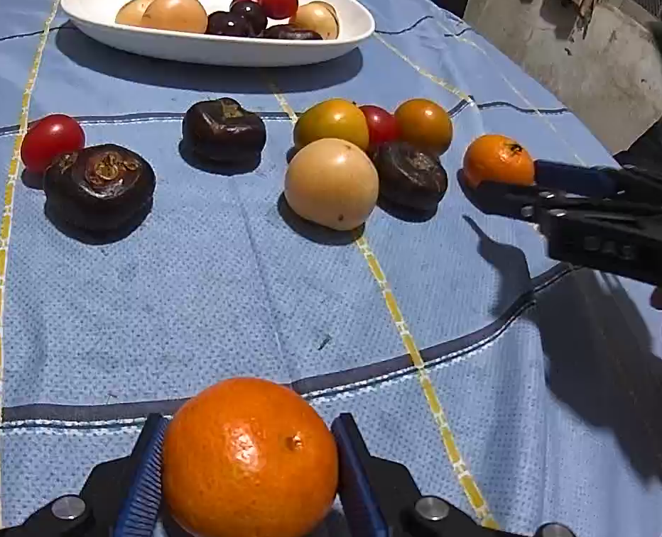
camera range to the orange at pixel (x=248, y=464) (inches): 3.4
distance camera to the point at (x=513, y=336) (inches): 7.4
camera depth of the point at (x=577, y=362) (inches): 7.8
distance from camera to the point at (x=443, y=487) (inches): 5.5
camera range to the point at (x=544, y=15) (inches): 51.2
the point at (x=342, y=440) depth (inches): 4.1
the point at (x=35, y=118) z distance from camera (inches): 7.7
